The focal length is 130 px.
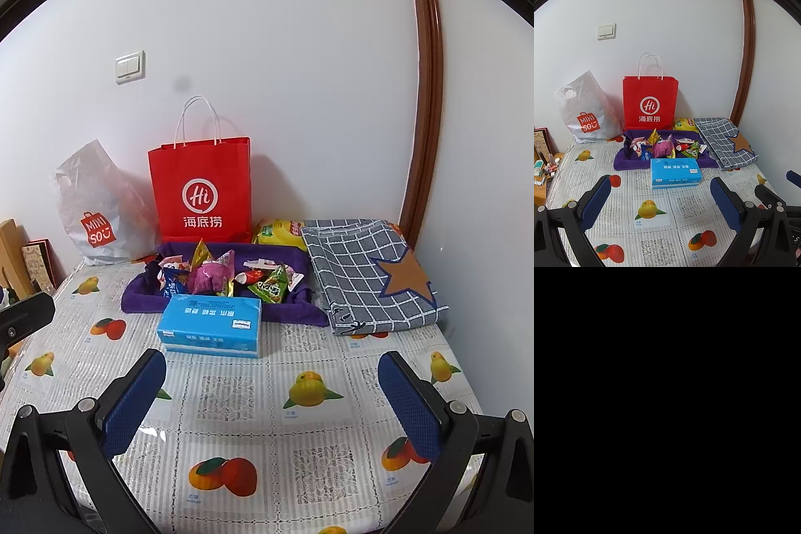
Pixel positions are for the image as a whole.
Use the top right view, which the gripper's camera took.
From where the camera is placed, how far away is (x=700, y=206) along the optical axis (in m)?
0.323

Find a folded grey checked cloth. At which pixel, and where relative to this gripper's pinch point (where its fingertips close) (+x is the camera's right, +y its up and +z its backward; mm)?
(724, 140), offset (307, 14, -485)

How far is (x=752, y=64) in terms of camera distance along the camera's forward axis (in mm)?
570

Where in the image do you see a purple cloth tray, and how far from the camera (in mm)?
(621, 162), 404 mm

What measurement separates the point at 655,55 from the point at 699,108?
39.4 centimetres

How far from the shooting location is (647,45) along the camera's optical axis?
0.491 meters

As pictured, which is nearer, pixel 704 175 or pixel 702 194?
pixel 702 194

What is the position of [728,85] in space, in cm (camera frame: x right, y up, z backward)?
(38.6, 30.9, -68.9)

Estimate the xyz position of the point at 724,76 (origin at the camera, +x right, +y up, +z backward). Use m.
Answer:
(0.350, 0.352, -0.654)

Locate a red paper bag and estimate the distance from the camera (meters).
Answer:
(650, 102), 0.529 meters

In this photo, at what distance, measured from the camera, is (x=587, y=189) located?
315 mm

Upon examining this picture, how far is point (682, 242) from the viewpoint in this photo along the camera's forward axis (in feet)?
0.747

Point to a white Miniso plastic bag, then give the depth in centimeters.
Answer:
(584, 111), 41.9 centimeters

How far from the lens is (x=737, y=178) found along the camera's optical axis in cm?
43.1

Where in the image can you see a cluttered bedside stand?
(539, 177)

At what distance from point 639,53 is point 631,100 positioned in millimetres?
246

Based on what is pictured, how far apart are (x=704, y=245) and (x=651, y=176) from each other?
25.6 cm

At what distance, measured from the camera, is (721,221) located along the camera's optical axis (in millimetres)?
280

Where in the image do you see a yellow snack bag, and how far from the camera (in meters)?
(684, 124), 0.657 meters

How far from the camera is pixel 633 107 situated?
52.7 centimetres

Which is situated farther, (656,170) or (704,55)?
(704,55)

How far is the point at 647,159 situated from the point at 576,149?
1.120ft

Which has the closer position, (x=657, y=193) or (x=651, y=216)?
(x=651, y=216)
